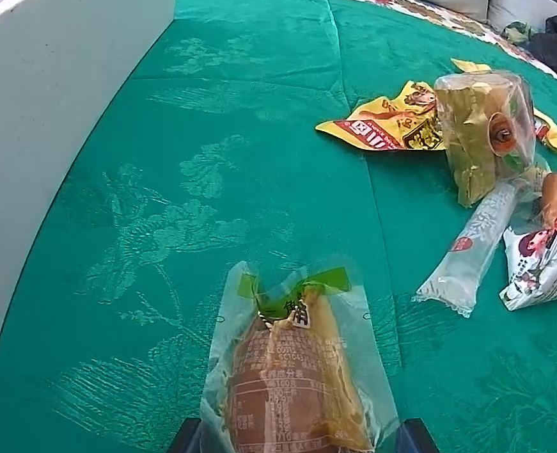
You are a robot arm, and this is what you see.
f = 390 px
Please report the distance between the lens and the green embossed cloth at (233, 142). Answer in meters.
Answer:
0.222m
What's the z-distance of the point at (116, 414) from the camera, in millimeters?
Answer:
115mm
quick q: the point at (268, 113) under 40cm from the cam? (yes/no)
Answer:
yes
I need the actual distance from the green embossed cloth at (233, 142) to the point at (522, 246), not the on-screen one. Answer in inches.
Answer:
6.6in
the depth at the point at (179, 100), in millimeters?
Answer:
248mm
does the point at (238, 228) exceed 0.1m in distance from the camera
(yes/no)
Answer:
yes
